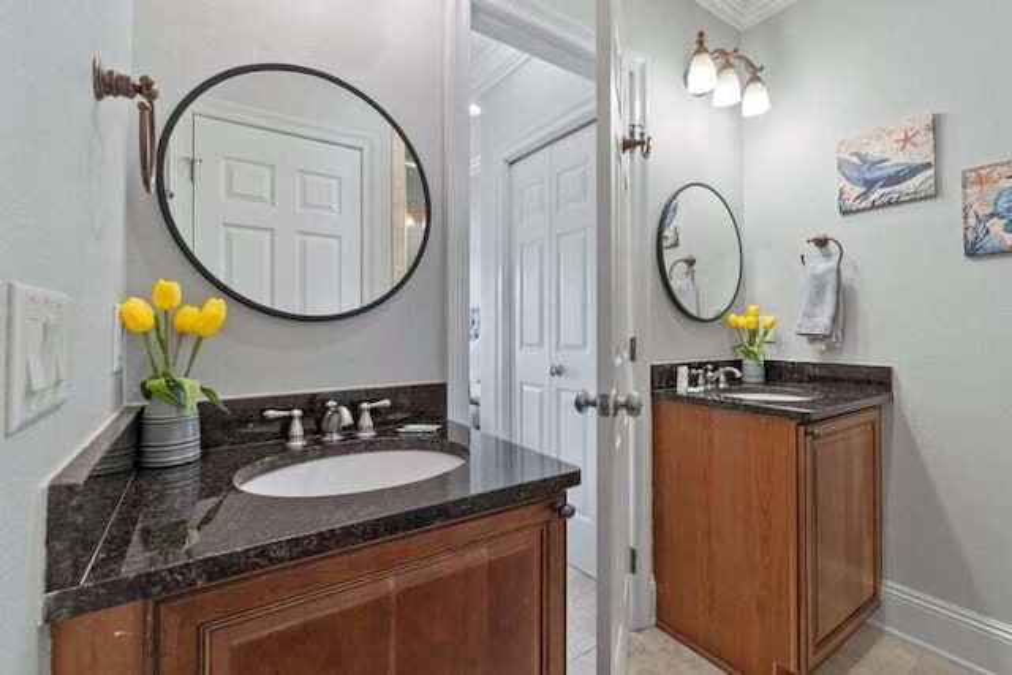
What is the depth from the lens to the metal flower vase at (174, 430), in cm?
91.7
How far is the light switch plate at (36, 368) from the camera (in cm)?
43.7
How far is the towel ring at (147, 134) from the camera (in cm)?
82.6
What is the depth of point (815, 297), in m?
2.05
